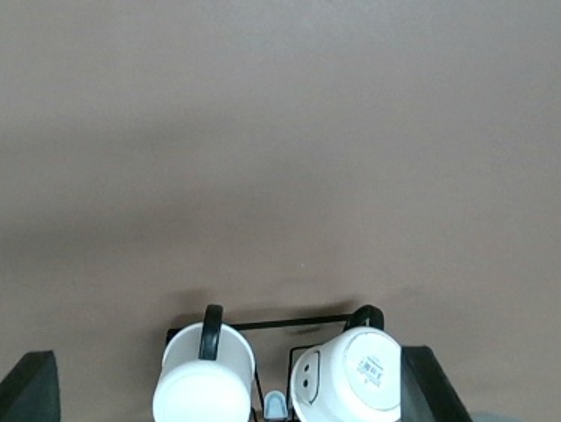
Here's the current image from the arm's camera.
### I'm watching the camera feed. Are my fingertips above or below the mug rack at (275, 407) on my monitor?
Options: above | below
above

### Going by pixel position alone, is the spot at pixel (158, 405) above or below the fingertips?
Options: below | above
below

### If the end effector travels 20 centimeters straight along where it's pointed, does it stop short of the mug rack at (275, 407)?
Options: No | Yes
Yes

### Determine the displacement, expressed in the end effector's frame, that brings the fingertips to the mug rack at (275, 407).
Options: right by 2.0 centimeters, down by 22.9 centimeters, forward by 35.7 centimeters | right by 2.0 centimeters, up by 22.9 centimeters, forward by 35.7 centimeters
right by 2.0 centimeters, down by 22.9 centimeters, forward by 35.7 centimeters

